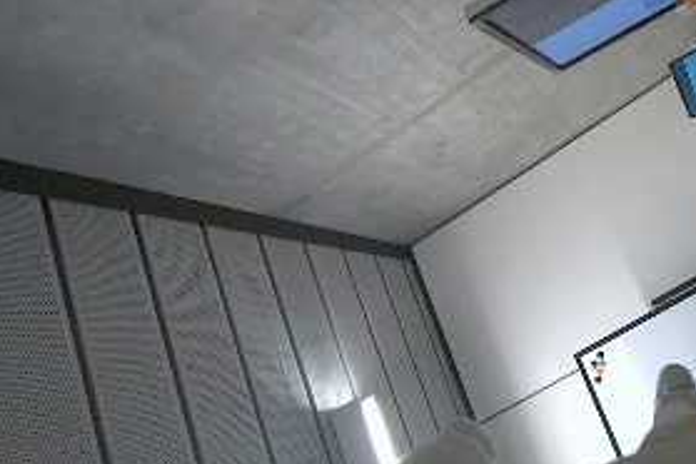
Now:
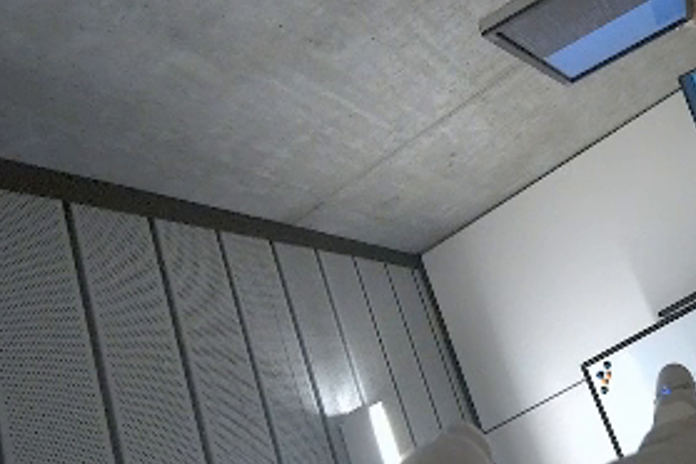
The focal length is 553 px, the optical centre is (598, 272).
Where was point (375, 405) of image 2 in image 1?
[367, 399]
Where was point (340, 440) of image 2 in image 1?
[333, 435]
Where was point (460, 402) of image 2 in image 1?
[454, 399]
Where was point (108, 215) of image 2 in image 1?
[88, 211]
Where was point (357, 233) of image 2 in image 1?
[346, 225]
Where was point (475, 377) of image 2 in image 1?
[468, 369]
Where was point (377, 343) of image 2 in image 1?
[369, 337]
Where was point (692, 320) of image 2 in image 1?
[685, 308]
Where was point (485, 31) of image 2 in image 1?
[472, 17]
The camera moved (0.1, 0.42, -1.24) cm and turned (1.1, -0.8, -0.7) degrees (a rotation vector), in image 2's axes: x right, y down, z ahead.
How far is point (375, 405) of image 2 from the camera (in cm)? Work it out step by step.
Match in image 1: (367, 399)
Lens distortion: small, but non-square pixels can throw off triangulation
Depth by eye ≈ 188.1 cm
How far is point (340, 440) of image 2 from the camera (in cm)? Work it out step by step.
Match in image 1: (333, 435)
Lens distortion: small, but non-square pixels can throw off triangulation
Depth by eye ≈ 183.3 cm
